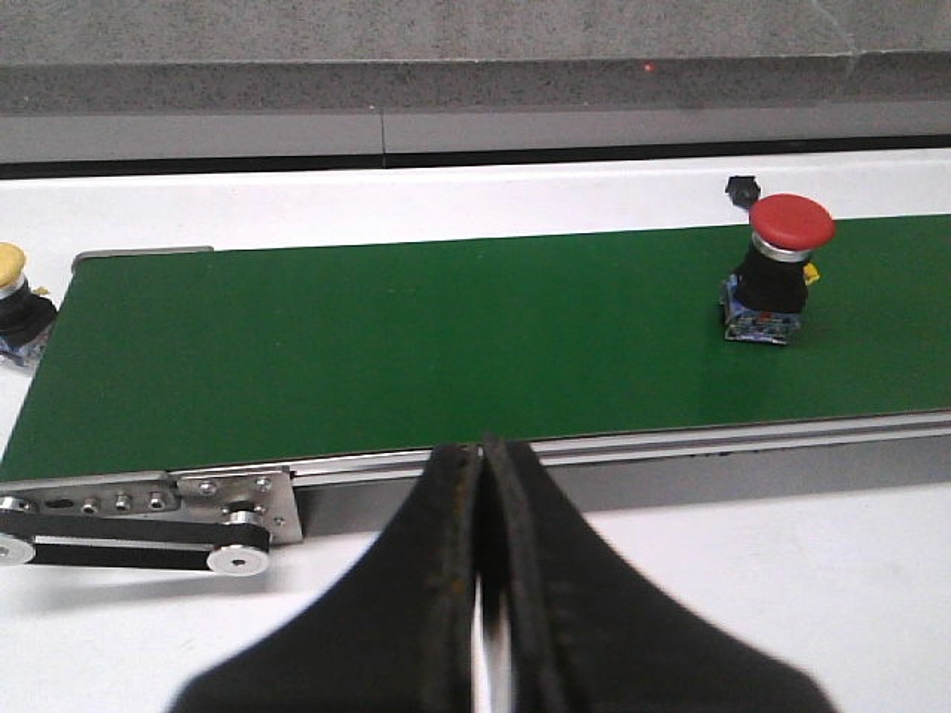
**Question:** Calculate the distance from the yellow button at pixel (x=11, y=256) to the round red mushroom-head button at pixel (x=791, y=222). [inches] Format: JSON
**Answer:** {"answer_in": 16.4}

